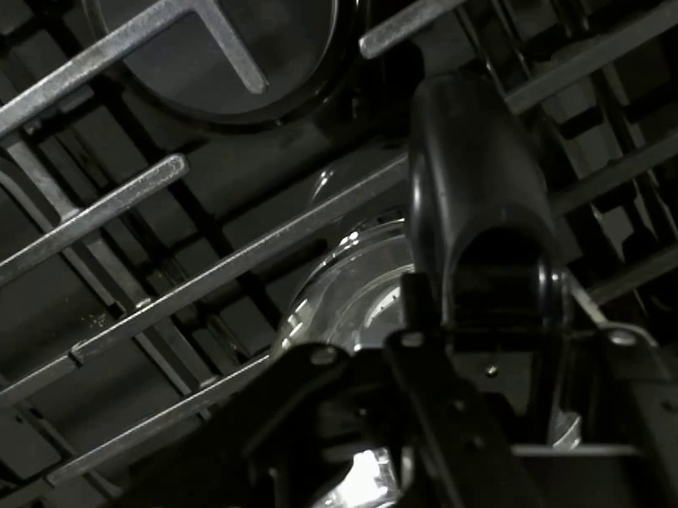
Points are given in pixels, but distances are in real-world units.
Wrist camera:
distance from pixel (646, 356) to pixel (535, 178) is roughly 5.9 centimetres
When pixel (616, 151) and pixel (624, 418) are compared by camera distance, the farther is pixel (616, 151).
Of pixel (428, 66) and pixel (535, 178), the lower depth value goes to pixel (535, 178).
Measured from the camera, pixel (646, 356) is 11.7 centimetres away.
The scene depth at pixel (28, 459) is 36.4 centimetres.
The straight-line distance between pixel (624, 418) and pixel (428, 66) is 24.9 centimetres.
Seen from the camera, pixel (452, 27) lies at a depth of 30.0 centimetres.
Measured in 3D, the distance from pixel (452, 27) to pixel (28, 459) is 33.6 centimetres.
